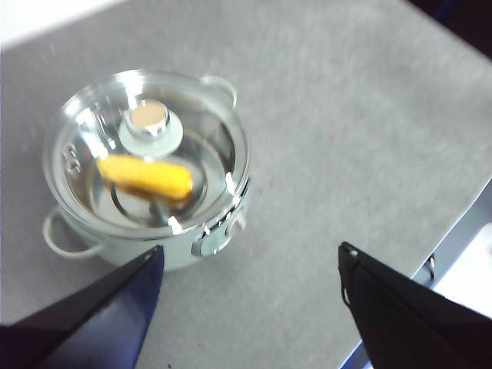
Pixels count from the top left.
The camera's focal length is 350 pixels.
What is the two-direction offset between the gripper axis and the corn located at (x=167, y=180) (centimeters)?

left: 12 centimeters; down: 9 centimeters

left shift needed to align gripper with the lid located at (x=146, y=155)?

yes

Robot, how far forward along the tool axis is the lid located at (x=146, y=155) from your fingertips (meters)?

0.26 meters

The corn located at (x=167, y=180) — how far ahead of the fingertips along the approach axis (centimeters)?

34 centimeters

